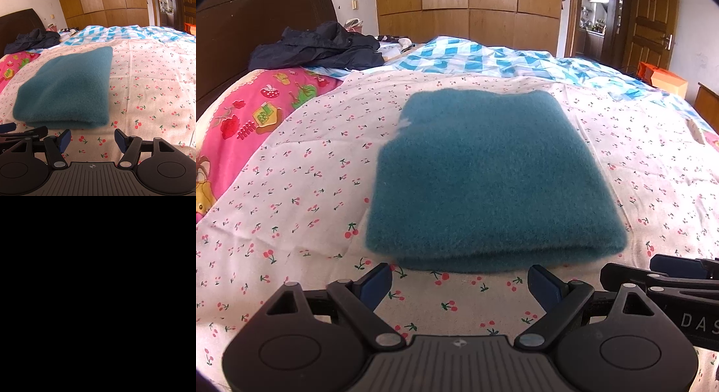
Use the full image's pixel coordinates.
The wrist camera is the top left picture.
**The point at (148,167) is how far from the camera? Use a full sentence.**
The depth of the point at (148,167) is 5.1 cm.

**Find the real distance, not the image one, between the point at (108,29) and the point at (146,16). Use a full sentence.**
In the real scene, the point at (108,29) and the point at (146,16) are separated by 143.6 cm, point to point.

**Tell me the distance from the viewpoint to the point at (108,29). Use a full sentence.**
The depth at the point at (108,29) is 84.2 cm.

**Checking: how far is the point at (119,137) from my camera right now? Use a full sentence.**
The point at (119,137) is at a depth of 10.6 cm.

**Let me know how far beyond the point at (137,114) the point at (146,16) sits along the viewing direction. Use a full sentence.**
Depth-wise, the point at (146,16) exceeds the point at (137,114) by 134.8 cm.

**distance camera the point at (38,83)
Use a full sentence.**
The point at (38,83) sits 23.7 cm from the camera.

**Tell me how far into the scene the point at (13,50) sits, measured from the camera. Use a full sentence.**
The point at (13,50) has a depth from the camera of 56.7 cm.

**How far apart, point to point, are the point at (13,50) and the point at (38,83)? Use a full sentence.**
The point at (13,50) and the point at (38,83) sit about 62.5 cm from each other.

